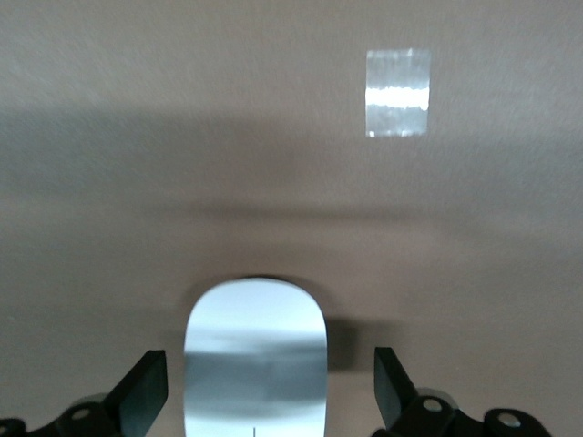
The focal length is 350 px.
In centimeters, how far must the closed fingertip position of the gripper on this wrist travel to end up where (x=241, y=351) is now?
2.3

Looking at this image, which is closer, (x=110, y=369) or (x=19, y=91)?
(x=19, y=91)

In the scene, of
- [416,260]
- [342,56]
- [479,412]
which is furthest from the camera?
[479,412]

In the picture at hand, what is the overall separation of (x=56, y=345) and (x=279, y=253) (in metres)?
0.11

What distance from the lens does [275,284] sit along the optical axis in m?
0.15

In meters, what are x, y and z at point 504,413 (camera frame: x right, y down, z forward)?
(0.058, 0.053, 0.097)

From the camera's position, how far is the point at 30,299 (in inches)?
6.01

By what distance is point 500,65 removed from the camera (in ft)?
0.43

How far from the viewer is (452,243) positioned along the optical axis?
15.0 centimetres

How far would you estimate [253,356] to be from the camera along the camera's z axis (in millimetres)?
147

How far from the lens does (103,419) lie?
101mm

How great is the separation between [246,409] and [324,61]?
0.14m

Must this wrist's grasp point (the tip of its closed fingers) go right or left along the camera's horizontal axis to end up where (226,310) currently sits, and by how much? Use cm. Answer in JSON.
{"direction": "left", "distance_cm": 1.8}

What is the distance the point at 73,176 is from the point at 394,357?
0.15 meters

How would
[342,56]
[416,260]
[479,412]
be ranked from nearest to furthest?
[342,56] → [416,260] → [479,412]

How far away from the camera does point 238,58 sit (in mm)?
130

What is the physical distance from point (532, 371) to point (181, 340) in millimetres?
166

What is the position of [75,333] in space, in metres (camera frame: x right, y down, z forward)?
(-0.098, 0.050, 0.157)

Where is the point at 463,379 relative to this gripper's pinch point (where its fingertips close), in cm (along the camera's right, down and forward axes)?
(9.1, 1.3, 0.3)

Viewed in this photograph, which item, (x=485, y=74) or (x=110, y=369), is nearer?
(x=485, y=74)

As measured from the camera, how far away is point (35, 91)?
0.13 meters

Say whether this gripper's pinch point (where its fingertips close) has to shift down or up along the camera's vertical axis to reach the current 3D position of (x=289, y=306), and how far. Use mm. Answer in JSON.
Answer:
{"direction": "up", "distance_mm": 27}

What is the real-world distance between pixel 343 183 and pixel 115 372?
0.445 feet

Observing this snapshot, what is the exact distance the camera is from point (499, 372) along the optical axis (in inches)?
6.58

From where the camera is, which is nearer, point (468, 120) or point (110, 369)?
point (468, 120)

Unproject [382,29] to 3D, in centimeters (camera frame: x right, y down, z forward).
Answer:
(3.2, -7.1, 12.9)

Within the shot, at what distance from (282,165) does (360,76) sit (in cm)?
4.4
